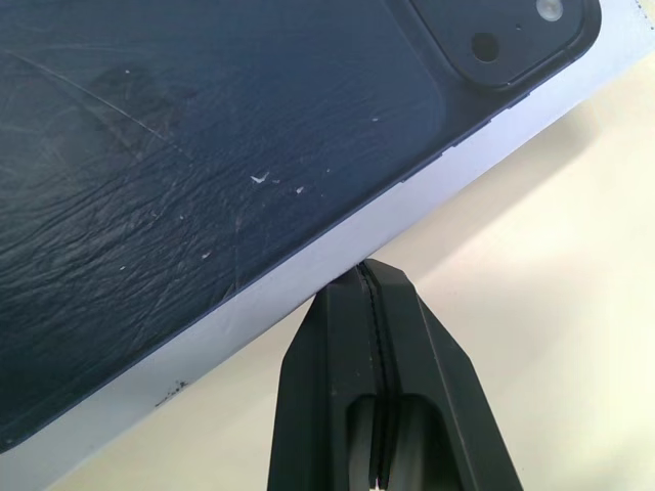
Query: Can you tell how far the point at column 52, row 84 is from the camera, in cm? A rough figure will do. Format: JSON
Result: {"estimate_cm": 7}
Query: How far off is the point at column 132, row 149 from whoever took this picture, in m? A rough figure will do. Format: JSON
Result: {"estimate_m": 0.07}
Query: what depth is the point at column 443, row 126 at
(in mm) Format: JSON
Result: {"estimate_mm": 88}
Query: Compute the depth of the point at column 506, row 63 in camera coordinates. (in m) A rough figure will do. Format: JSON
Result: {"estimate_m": 0.09}
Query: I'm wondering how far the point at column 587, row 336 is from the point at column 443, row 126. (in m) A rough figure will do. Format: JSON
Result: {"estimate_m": 0.09}
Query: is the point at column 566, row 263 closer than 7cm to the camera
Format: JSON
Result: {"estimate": false}
